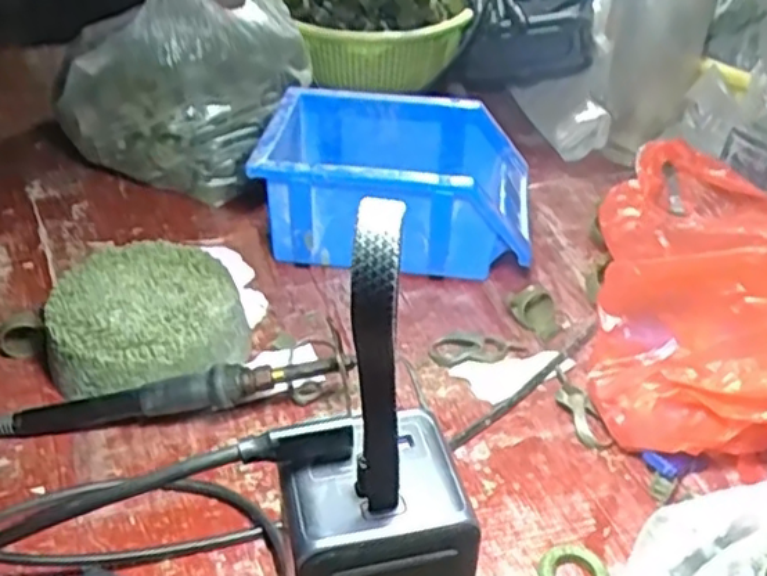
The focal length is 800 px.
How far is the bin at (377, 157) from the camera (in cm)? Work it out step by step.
Edges: (245, 173), (528, 194)
Real size: about 20.0 cm
Size in pixels = sqrt((528 - 245)^2 + (194 - 173)^2) = 284 px
Distance = focal length * real size / size in pixels = 800 * 20.0 / 284 = 56.3 cm
